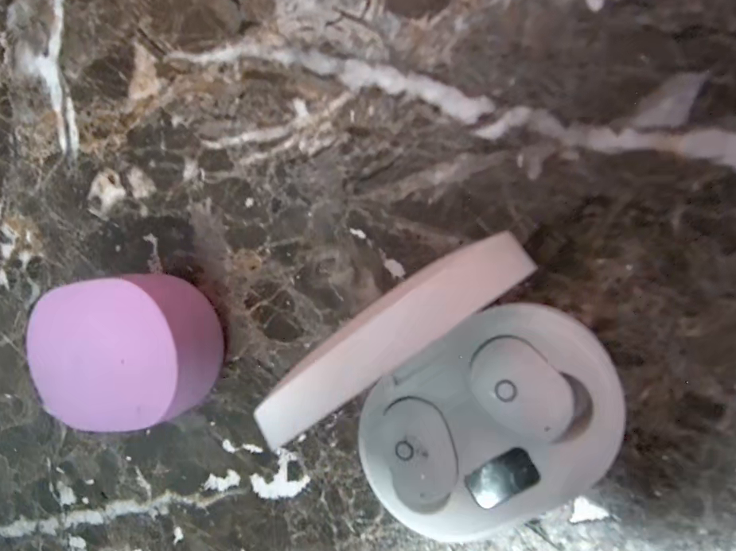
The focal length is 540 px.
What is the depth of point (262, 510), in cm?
16.5
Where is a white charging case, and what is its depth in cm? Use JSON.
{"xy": [493, 405], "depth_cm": 10.5}
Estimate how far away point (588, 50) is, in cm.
11.0
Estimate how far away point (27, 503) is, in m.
0.216
